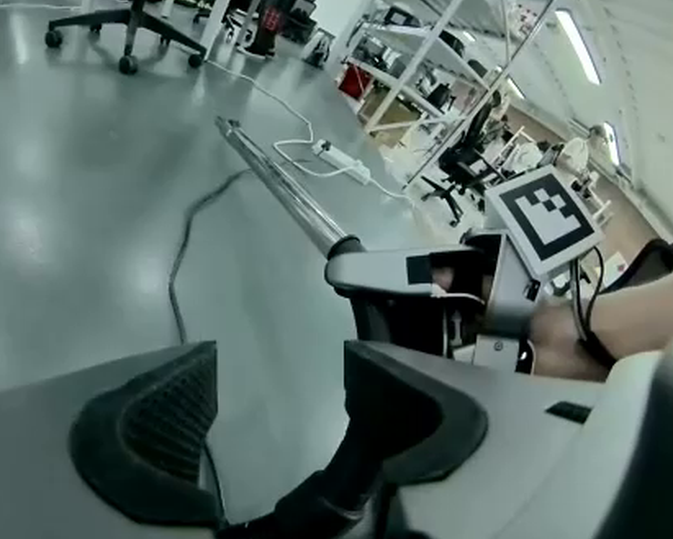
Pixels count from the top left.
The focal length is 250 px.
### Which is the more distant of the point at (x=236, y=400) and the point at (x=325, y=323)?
The point at (x=325, y=323)

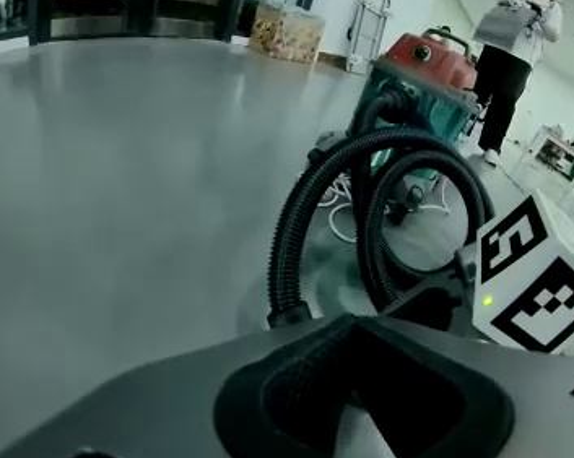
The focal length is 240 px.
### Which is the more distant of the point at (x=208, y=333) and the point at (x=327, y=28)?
The point at (x=327, y=28)

